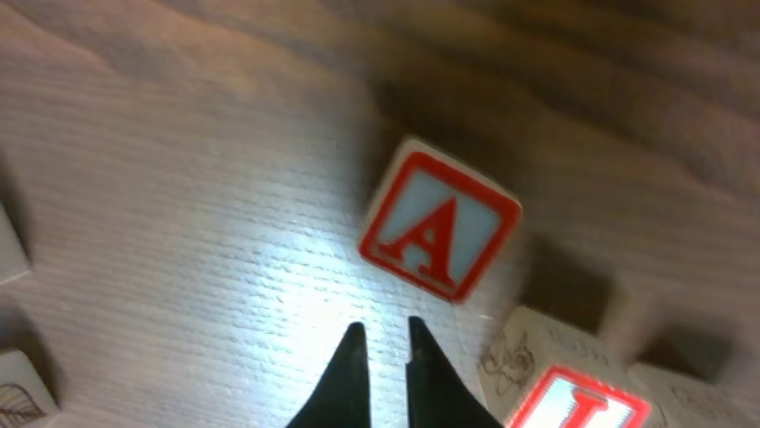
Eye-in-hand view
The lateral offset of the block located at 444,214 from the gripper fingertips is 0.6 in to the right.
Depth-wise, along the approach, the block located at 444,214 lies in front of the fingers by 0.3 in.
Aligning the fingers with the block located at 444,214, as seen in the wrist camera, takes a vertical move of 1.3 in up.
